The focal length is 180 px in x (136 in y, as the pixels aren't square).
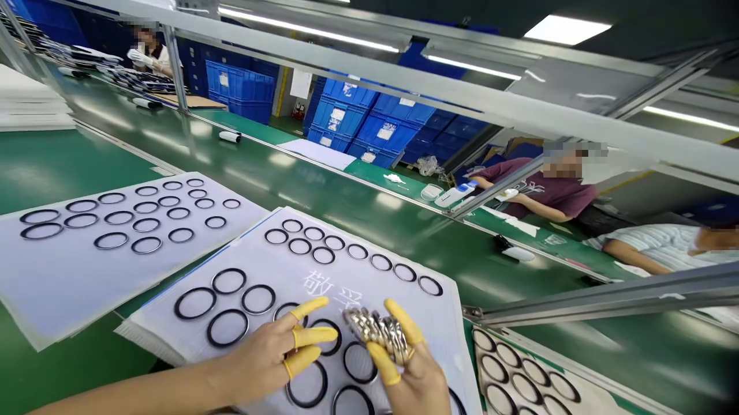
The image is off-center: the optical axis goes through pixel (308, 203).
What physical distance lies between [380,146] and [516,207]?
1163 millimetres

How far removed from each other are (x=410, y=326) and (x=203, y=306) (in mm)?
292

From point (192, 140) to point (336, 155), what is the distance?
4.292 ft

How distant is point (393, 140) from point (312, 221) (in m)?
1.334

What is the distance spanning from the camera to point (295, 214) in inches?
20.07

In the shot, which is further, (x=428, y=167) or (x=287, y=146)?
(x=428, y=167)

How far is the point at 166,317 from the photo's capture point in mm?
262

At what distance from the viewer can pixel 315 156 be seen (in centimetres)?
120.7

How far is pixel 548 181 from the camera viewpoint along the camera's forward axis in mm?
1195

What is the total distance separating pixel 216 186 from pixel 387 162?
145.1 centimetres

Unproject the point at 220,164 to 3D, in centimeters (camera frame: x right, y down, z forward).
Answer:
(-95.7, -55.8, 197.7)

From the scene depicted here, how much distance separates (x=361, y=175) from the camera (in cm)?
117.2

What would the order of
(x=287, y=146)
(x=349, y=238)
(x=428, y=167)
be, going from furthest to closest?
(x=428, y=167)
(x=287, y=146)
(x=349, y=238)

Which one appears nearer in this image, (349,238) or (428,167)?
(349,238)

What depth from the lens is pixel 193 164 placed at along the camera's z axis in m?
1.766

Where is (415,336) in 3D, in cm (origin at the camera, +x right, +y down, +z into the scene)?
(12.5, 20.7, 21.3)

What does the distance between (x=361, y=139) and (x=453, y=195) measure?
90.4 cm

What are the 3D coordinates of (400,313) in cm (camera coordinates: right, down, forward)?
(11.9, 18.9, 23.6)

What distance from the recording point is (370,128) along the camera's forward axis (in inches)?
56.52

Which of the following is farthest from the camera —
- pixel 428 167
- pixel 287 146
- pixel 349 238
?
pixel 428 167

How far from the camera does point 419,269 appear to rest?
1.489 ft

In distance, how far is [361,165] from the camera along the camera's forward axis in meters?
1.360
